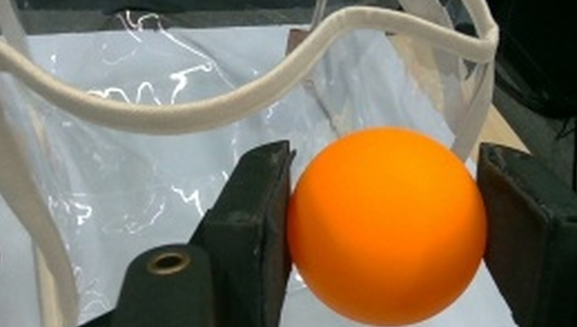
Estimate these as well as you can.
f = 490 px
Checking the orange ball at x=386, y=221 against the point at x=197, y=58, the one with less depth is the orange ball at x=386, y=221.
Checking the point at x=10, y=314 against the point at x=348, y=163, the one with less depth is the point at x=348, y=163.
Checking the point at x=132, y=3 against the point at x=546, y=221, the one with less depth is the point at x=546, y=221.
